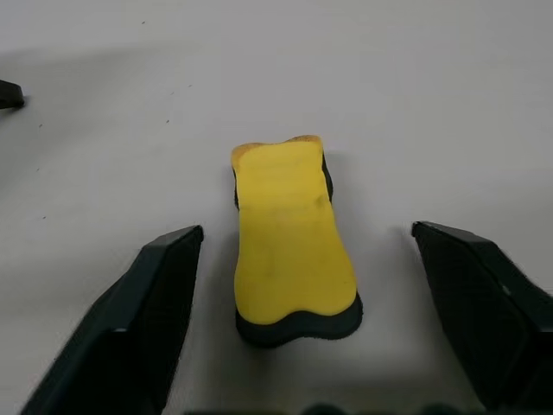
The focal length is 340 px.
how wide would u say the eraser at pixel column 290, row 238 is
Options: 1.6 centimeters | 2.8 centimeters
2.8 centimeters
